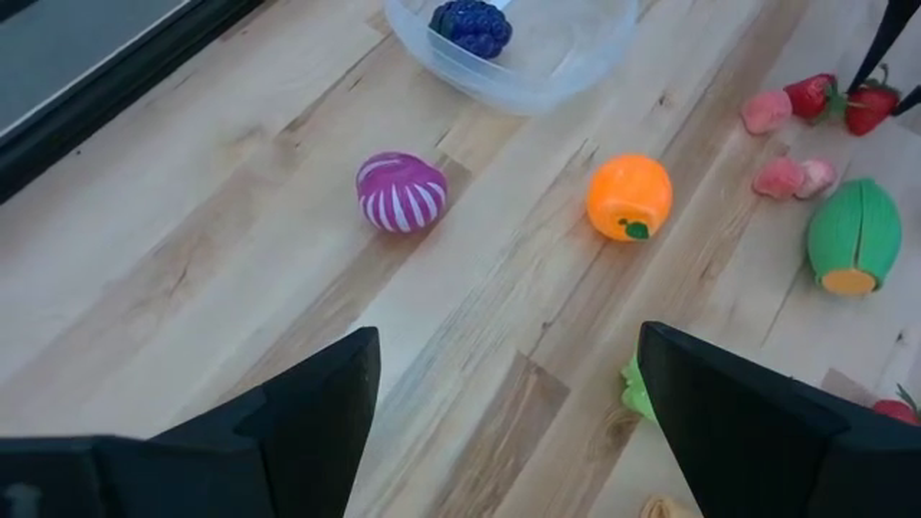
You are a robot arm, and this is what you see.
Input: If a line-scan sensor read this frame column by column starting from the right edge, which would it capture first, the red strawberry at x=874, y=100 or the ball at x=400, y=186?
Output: the red strawberry
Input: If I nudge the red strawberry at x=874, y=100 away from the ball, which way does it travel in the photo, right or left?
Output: right
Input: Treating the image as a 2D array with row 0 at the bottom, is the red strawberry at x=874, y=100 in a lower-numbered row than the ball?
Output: no
